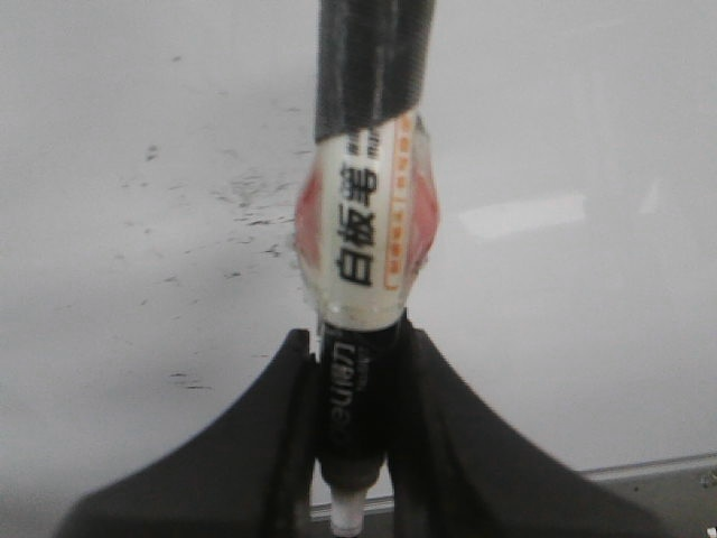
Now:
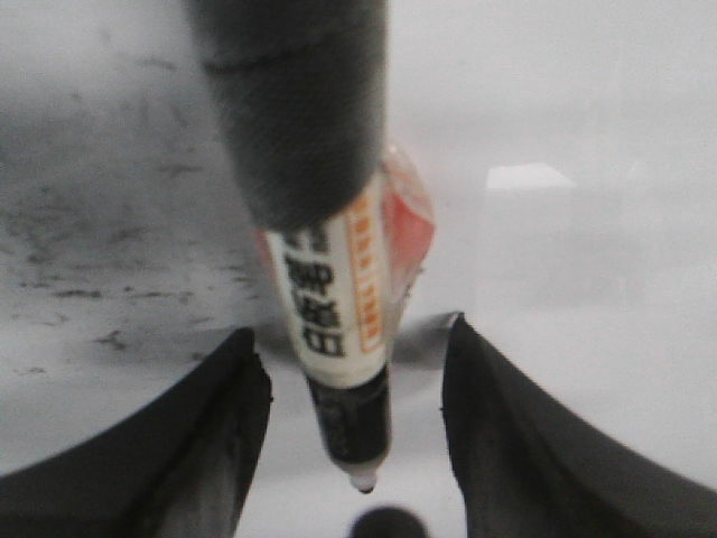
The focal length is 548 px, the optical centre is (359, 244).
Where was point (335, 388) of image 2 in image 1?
moved
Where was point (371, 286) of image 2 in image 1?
moved
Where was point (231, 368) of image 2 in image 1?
on the gripper
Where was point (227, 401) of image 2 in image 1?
on the gripper
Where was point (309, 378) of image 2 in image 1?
on the gripper
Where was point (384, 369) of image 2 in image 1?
on the gripper
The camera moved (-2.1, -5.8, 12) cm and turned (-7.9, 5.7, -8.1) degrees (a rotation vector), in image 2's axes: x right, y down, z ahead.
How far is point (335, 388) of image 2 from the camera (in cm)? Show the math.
Same point in image 1: it moved, so can't triangulate
Depth: about 9.4 cm
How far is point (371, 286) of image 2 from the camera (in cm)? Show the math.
Same point in image 1: it moved, so can't triangulate
Depth: about 8.5 cm
